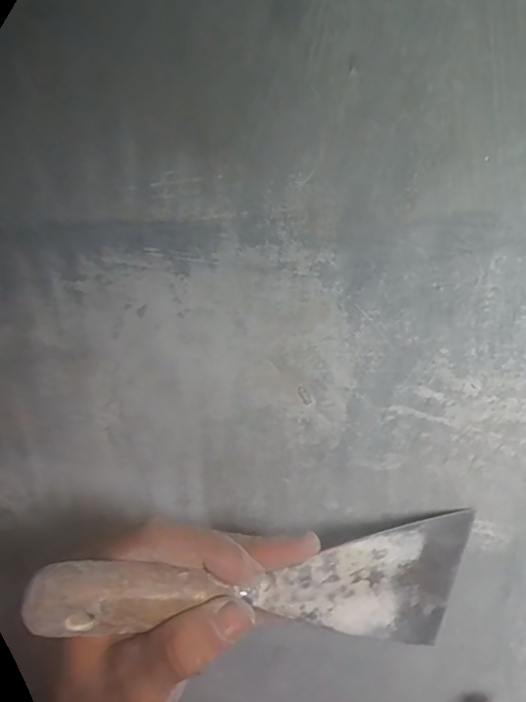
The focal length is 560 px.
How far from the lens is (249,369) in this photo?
0.26m

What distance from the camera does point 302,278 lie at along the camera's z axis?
0.785 ft

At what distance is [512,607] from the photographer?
0.801 feet

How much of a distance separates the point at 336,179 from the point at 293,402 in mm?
97

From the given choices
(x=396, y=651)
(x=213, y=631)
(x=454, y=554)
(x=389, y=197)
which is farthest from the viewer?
(x=396, y=651)

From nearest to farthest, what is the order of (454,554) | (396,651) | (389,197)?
1. (389,197)
2. (454,554)
3. (396,651)

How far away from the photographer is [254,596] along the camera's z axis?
0.727ft

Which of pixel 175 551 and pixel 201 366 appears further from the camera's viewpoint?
pixel 201 366

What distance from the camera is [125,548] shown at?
0.687 ft

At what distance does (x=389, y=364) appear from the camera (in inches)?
9.28

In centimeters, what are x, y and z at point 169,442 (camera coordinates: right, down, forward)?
(-4.7, 4.6, 28.2)

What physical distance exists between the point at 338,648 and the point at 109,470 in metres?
0.15

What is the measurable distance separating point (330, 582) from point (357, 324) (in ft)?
0.35

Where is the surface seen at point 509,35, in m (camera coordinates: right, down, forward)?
(0.085, -0.109, 0.193)

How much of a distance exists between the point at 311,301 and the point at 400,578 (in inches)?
4.90

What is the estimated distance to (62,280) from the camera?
0.916 feet

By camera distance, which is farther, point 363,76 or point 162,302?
point 162,302

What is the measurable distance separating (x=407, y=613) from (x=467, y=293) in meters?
0.14

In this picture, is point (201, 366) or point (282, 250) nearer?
point (282, 250)

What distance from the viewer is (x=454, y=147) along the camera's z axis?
0.683ft

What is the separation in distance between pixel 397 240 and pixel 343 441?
0.09m

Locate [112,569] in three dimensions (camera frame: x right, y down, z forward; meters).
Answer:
(-0.054, 0.079, 0.203)

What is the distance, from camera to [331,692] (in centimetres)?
28.6
